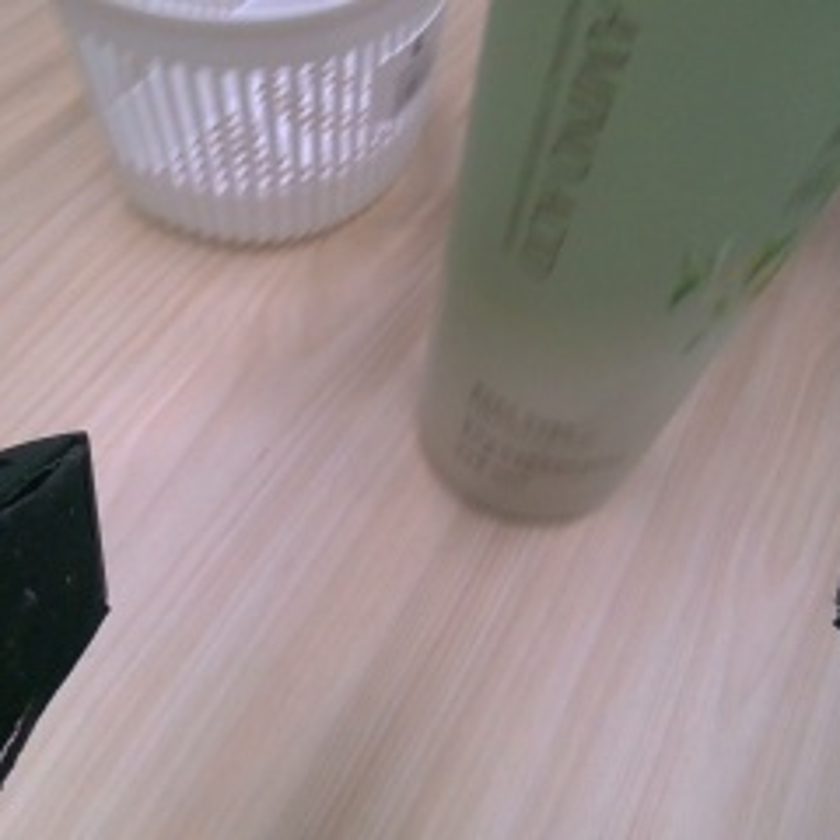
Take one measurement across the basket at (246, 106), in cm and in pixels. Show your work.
Real size ~ 12.1 cm
Edge pixels: (103, 122), (421, 122)
Apparent size = 421 - 103 = 318 px
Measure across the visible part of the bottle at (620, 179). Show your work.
Real size ~ 7.4 cm
Edge pixels: (478, 77), (765, 283)
Apparent size = sqrt((765 - 478)**2 + (283 - 77)**2) = 353 px
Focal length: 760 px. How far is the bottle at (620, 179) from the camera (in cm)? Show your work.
Distance from the camera = focal length * real size / apparent size = 760 * 7.4 / 353 = 15.9 cm
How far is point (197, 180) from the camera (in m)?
0.276
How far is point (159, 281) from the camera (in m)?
0.297
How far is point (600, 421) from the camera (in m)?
0.201
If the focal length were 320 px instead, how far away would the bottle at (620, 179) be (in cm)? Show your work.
Distance from the camera = focal length * real size / apparent size = 320 * 7.4 / 353 = 6.7 cm
